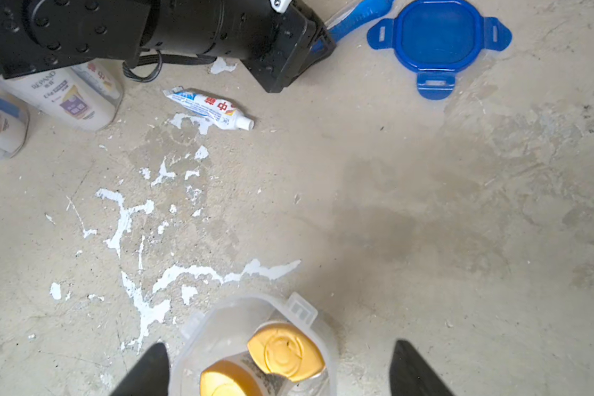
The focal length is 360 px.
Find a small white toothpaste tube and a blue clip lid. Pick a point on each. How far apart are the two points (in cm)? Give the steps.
Small white toothpaste tube: at (216, 108), depth ~ 37.3 cm
Blue clip lid: at (436, 35), depth ~ 35.6 cm
Gap in the image plane ~ 23.0 cm
Depth gap = 37.3 - 35.6 = 1.7 cm
Straight-line distance = sqrt(gap in the image plane**2 + depth gap**2) = sqrt(23.0**2 + 1.7**2) = 23.1 cm
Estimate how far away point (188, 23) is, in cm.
23.4
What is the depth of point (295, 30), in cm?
28.1
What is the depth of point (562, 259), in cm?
27.9
